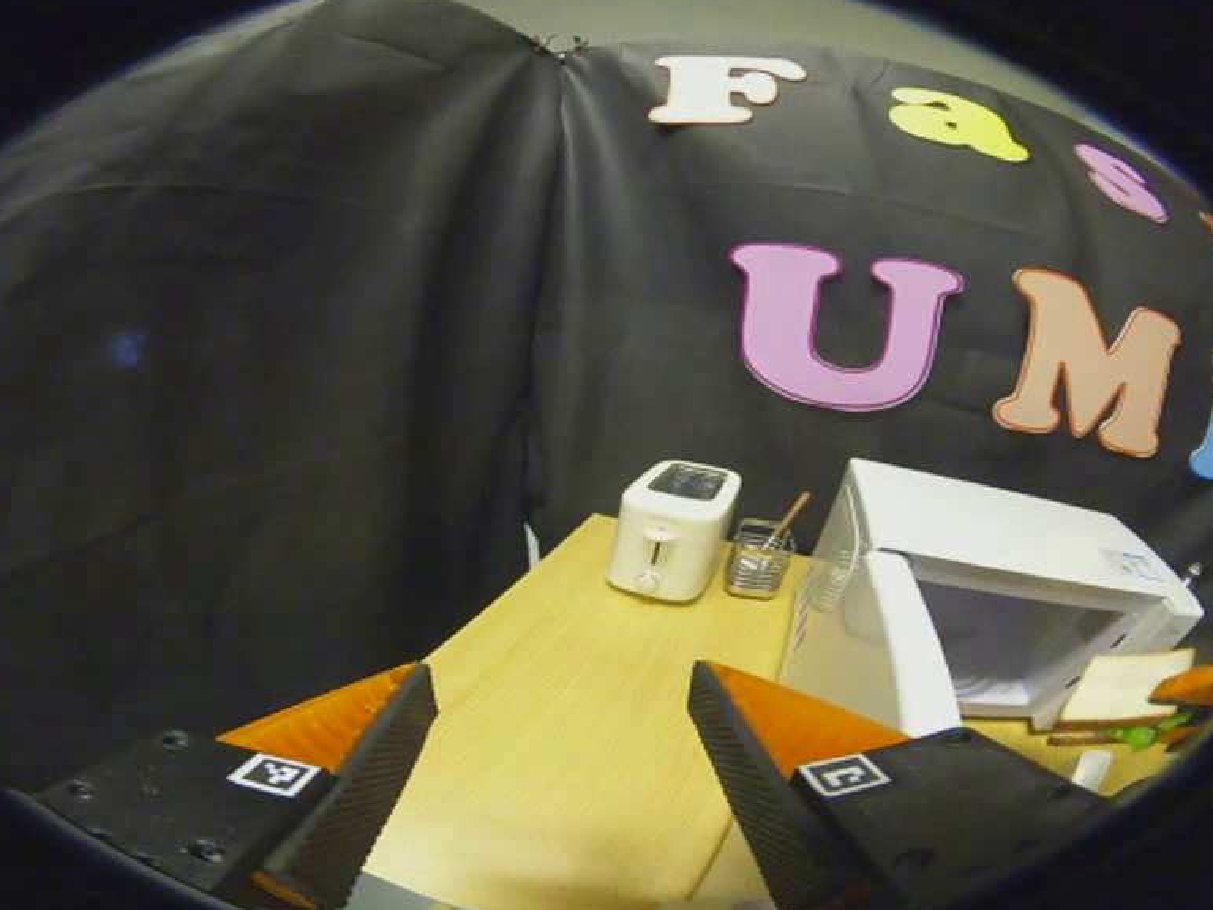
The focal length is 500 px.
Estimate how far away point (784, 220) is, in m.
0.605
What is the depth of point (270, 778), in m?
0.062
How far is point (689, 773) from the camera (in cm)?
36.8
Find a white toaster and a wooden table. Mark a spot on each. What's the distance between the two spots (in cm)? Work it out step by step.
White toaster: pixel (673, 531), depth ≈ 58.2 cm
Wooden table: pixel (567, 695), depth ≈ 46.8 cm
Difference across the image ≈ 21.8 cm
Depth difference = 58.2 - 46.8 = 11.4 cm
Straight-line distance = √(difference across the image² + depth difference²) = √(21.8² + 11.4²) = 24.6 cm
